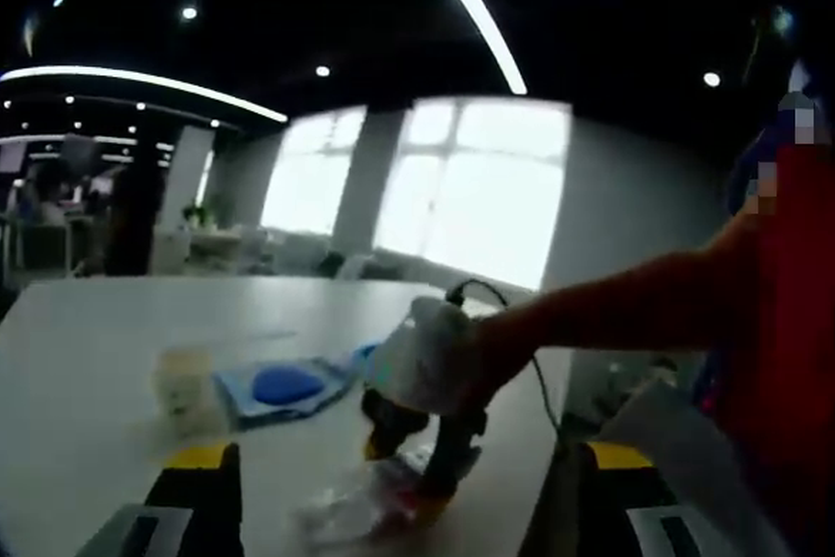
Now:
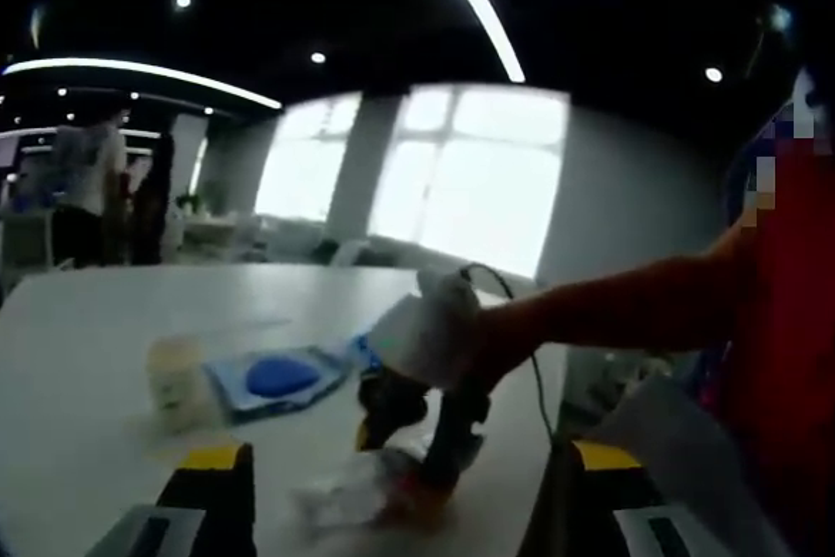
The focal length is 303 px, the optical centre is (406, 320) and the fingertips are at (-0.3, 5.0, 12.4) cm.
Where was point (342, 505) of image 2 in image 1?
[340, 519]
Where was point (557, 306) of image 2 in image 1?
[553, 308]
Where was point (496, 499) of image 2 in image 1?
[494, 508]
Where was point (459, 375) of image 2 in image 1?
[455, 401]
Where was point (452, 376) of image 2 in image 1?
[448, 403]
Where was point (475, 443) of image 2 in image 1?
[473, 455]
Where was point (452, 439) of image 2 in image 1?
[450, 452]
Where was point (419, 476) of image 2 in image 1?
[418, 488]
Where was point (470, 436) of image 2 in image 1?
[469, 448]
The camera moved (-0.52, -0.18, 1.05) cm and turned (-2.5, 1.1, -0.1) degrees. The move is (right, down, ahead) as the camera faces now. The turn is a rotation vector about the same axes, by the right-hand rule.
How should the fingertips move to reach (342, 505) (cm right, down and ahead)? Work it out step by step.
Same point in image 1: (340, 519)
Lens distortion: too large to triangulate
Depth by eye ≈ 22.7 cm
Right of the camera ≈ -5.7 cm
Down from the camera ≈ 16.3 cm
Offset = (right, down, depth) - fingertips = (-5.7, 16.3, 22.7) - (-0.3, 5.0, 12.4) = (-5.4, 11.3, 10.3) cm
Would closing now pinch that exact spot? no
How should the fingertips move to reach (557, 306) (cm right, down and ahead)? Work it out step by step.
Same point in image 1: (553, 308)
Lens distortion: too large to triangulate
Depth by eye ≈ 21.6 cm
Right of the camera ≈ 11.8 cm
Down from the camera ≈ -1.0 cm
Offset = (right, down, depth) - fingertips = (11.8, -1.0, 21.6) - (-0.3, 5.0, 12.4) = (12.1, -6.0, 9.2) cm
Would closing now pinch that exact spot? no
